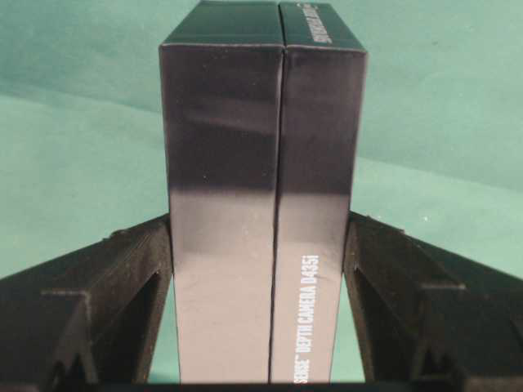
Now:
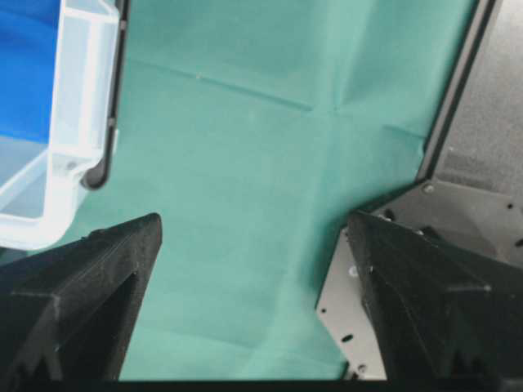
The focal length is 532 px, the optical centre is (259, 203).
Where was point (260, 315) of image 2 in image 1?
out of view
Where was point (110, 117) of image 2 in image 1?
out of view
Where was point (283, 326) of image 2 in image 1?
out of view
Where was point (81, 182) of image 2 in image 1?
out of view
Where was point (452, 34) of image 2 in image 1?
out of view
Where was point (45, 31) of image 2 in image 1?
out of view
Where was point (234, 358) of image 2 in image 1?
out of view
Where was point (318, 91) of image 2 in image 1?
out of view
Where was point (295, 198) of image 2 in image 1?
out of view
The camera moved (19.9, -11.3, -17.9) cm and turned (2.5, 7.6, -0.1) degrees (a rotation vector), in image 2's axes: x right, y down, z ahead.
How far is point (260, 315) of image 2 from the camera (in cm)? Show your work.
Match in image 1: out of view, so can't triangulate
Depth by eye: about 50.4 cm
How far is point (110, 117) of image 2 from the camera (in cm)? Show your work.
Match in image 1: out of view, so can't triangulate
Depth by eye: about 33.0 cm
